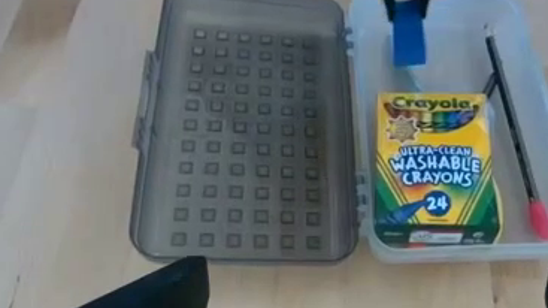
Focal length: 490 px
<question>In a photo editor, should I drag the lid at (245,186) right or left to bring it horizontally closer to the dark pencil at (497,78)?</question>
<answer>right</answer>
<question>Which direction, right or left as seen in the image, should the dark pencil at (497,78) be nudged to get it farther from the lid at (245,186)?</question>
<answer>right</answer>
